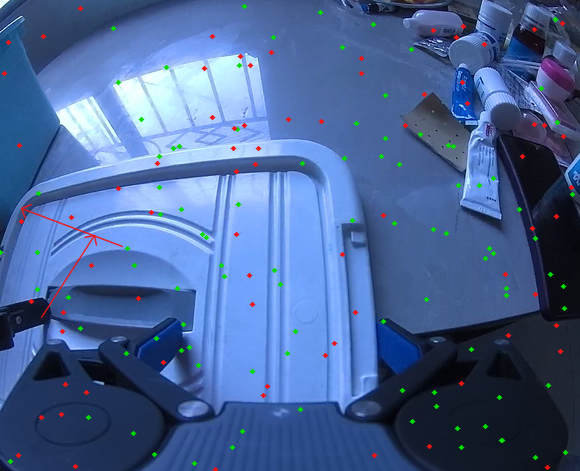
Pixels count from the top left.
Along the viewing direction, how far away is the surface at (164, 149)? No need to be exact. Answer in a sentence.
It's about 25 centimeters away.
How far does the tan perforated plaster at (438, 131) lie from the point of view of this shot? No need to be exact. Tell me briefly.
23 centimeters.
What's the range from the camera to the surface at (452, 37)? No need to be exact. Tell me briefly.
Around 31 centimeters.
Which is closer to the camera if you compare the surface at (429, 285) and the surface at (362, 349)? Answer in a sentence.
The surface at (362, 349) is closer to the camera.
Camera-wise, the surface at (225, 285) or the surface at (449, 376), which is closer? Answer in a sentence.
That would be the surface at (449, 376).
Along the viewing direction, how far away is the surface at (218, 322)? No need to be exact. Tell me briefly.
Maybe 13 centimeters.
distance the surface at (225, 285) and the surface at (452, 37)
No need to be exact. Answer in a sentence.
That's roughly 45 centimeters.
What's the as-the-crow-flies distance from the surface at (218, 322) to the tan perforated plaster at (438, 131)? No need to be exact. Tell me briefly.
approx 23 centimeters
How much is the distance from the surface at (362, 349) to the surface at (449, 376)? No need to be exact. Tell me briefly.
Approximately 5 centimeters.
